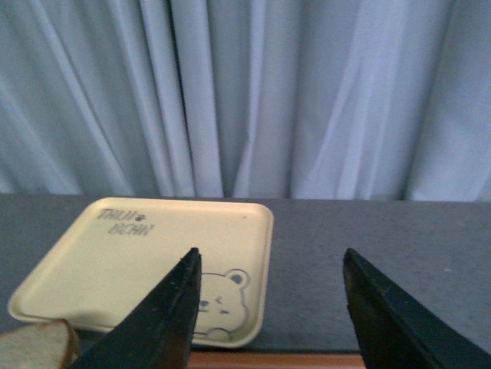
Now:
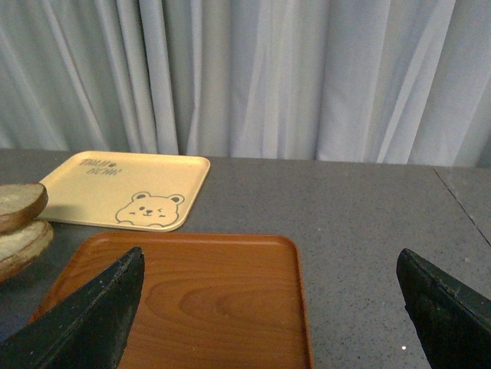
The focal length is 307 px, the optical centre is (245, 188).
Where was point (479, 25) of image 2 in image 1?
out of view
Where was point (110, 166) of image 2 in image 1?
[138, 220]
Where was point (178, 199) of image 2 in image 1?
[240, 278]
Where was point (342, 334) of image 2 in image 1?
out of view
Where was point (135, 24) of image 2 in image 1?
[166, 33]
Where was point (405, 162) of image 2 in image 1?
out of view
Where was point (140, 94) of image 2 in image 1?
[173, 126]
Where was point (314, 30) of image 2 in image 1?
[428, 27]
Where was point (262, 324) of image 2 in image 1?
out of view
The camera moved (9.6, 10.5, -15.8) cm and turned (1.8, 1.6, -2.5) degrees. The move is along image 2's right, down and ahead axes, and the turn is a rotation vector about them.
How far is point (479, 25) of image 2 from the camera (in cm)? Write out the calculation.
Match in image 1: out of view, so can't triangulate
Depth: about 46.4 cm
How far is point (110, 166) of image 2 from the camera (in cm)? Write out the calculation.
Match in image 1: (138, 220)
Lens distortion: small
Corrected for the turn = (138, 220) rotated by (-1.8, -1.6, 2.5) degrees = (126, 225)
Parallax in y = 225 - 166 = 59 px
Pixels from centre = 225 - 188 = 37 px
Depth = (focal length * move down - pixels from centre * move ahead) / parallax = (307 * 10.5 - 37 * (-15.8)) / 59 = (3223.5 - (-584.6)) / 59 = 3808.1 / 59 = 64.5 cm
